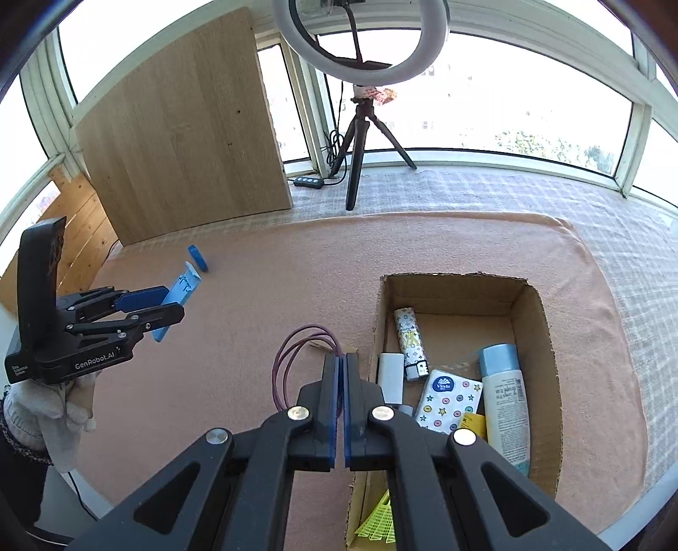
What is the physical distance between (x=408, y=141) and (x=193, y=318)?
1.805 ft

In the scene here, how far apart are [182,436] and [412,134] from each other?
2.232ft

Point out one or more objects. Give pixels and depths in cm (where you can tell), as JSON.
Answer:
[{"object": "ring-light tripod", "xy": [360, 139]}, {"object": "patterned lighter", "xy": [409, 339], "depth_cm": 26.1}, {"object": "open cardboard box", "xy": [537, 322], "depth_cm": 20.6}, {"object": "phone stand", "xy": [182, 288], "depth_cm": 20.8}, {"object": "bottle", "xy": [504, 393], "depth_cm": 19.2}, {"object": "tissue pack", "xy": [449, 400], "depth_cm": 20.4}]

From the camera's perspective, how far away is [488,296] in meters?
0.253

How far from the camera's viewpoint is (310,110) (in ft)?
1.303

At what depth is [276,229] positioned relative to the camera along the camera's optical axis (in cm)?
43.8

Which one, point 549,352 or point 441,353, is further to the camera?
point 441,353

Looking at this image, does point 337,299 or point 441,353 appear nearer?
point 441,353

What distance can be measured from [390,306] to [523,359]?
165 mm

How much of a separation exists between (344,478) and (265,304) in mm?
239

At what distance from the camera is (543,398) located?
0.564ft

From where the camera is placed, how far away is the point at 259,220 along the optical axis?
47.0 centimetres

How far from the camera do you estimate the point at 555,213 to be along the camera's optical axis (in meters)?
0.366

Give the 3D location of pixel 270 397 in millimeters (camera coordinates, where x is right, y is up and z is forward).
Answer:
(-77, -115, 268)

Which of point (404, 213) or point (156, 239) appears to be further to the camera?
point (156, 239)

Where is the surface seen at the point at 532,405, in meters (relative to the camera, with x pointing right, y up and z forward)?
(0.187, -0.109, 0.187)

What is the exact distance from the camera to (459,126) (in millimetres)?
447

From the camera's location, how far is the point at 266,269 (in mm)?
383
